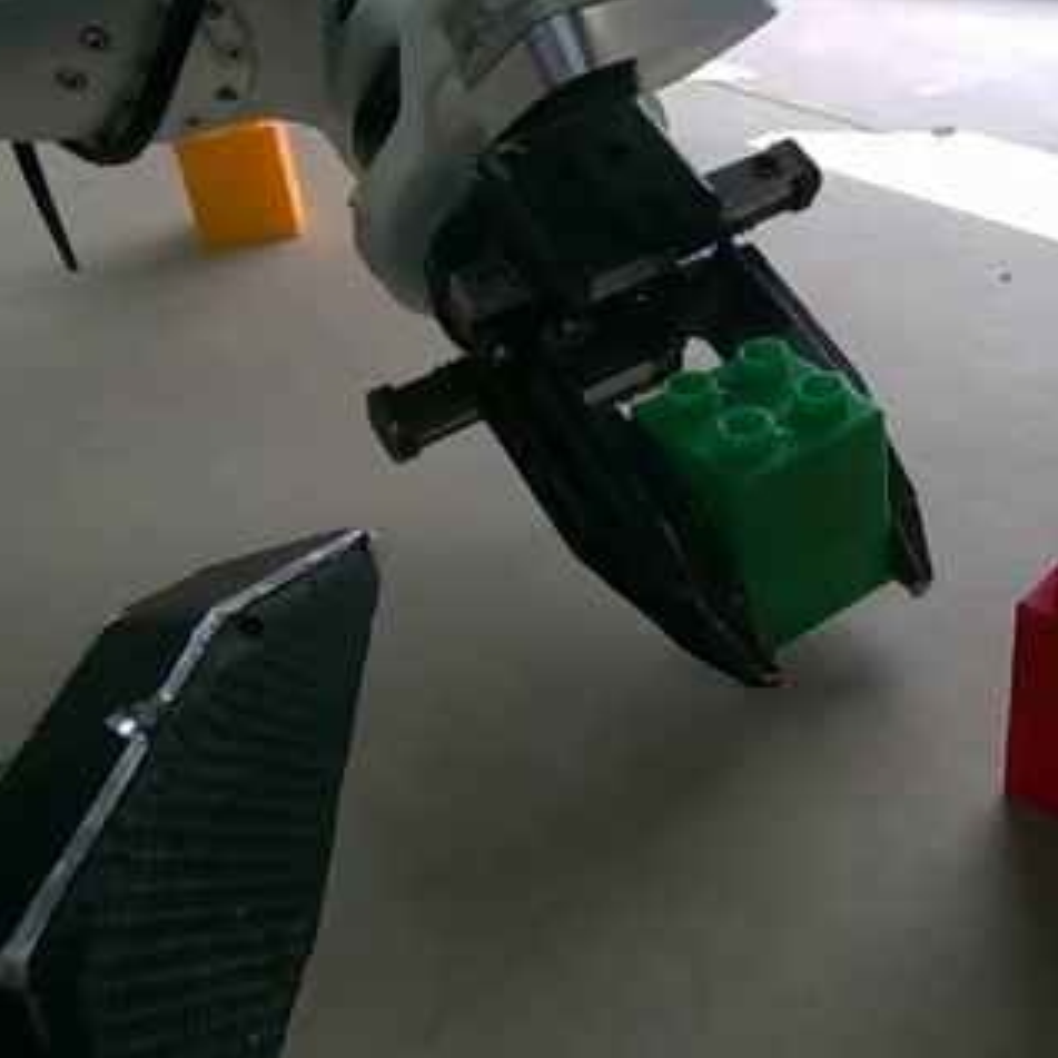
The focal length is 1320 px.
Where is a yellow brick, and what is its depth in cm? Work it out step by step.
Pixel: (235, 171)
Edge pixels: (189, 197), (293, 174)
Apparent size = sqrt((293 - 189)**2 + (197 - 174)**2) = 107 px
True size ~ 3.3 cm
Depth = focal length * true size / apparent size = 1320 * 3.3 / 107 = 40.7 cm
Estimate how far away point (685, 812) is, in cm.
20.2
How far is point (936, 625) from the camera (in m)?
0.233
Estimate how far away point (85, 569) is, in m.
0.270
